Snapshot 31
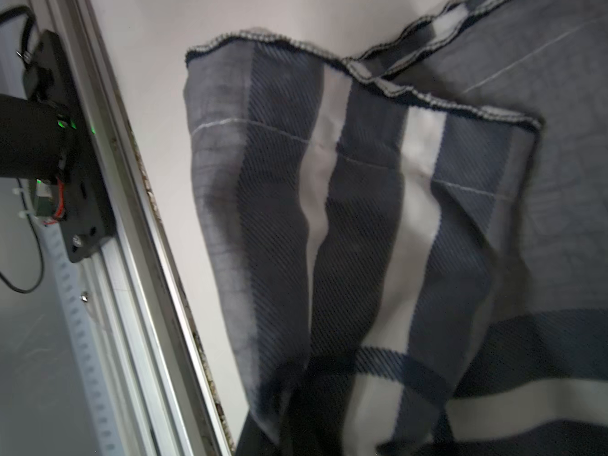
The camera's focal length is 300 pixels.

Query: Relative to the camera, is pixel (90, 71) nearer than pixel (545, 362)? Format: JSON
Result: {"estimate": false}
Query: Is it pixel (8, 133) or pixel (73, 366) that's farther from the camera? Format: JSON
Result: {"estimate": "pixel (73, 366)"}
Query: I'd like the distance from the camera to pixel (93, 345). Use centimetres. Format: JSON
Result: {"estimate_cm": 26.0}
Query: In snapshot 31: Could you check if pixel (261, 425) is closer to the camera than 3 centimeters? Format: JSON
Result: {"estimate": false}
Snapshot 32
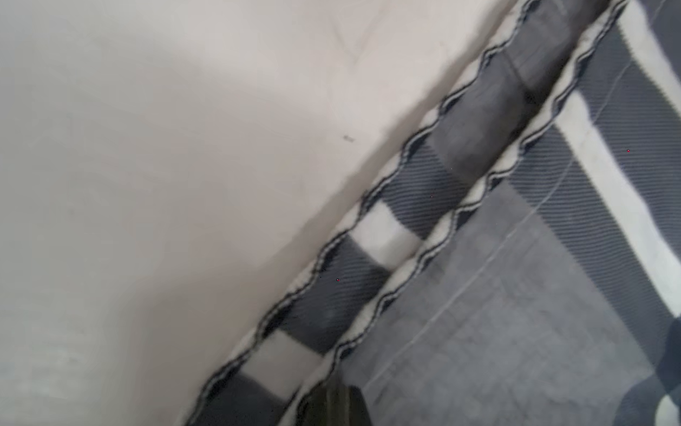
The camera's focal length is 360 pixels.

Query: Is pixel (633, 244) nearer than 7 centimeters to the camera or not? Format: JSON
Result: {"estimate": false}
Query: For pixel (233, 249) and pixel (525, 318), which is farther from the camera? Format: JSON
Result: {"estimate": "pixel (525, 318)"}
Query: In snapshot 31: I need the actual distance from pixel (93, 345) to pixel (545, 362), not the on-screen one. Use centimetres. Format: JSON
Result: {"estimate_cm": 31.8}
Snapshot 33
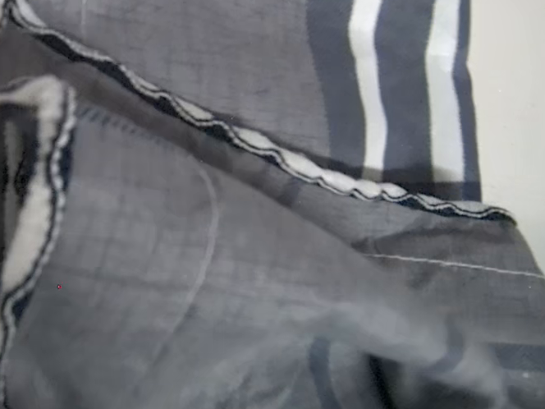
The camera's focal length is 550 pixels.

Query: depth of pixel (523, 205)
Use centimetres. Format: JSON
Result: {"estimate_cm": 31.2}
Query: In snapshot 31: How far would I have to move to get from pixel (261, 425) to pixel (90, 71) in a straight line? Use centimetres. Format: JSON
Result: {"estimate_cm": 29.1}
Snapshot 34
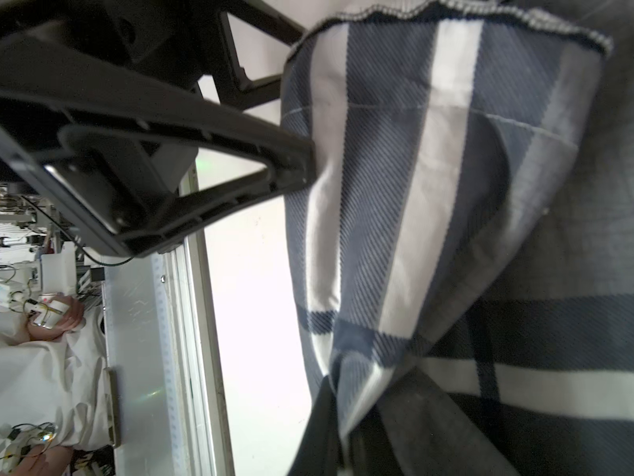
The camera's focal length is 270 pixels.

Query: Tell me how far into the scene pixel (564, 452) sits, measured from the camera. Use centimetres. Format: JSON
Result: {"estimate_cm": 8.2}
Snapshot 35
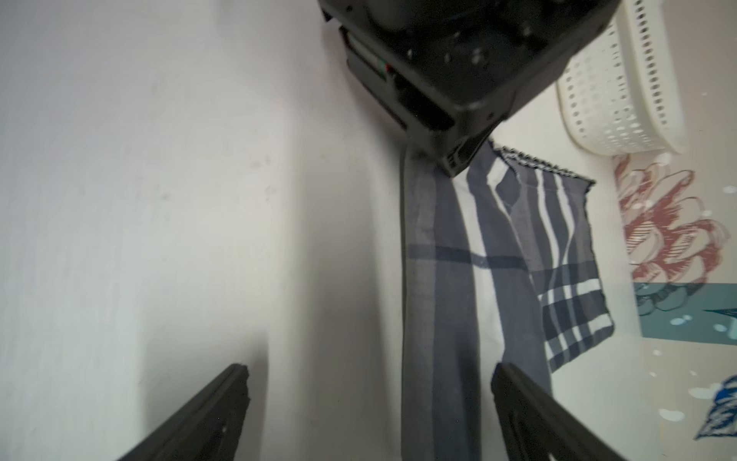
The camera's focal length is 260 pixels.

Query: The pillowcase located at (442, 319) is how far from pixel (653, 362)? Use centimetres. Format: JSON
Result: {"estimate_cm": 56.9}
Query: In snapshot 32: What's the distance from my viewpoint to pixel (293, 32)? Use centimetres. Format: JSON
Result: {"estimate_cm": 9.2}
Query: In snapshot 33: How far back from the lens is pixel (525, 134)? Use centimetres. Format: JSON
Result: {"estimate_cm": 31.6}
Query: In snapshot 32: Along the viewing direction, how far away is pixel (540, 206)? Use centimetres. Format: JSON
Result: {"estimate_cm": 11.4}
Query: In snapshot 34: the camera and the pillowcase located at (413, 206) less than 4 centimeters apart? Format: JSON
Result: {"estimate": false}
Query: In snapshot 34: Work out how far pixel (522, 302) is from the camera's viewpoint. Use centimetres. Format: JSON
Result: {"estimate_cm": 8.9}
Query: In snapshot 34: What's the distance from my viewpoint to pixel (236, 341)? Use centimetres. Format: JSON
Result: {"estimate_cm": 25.0}
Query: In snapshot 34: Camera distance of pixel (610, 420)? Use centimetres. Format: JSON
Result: {"estimate_cm": 7.3}
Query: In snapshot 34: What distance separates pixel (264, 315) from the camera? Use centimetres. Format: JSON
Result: {"estimate_cm": 21.6}
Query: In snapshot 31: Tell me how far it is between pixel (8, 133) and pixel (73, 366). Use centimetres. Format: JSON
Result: {"estimate_cm": 21.0}
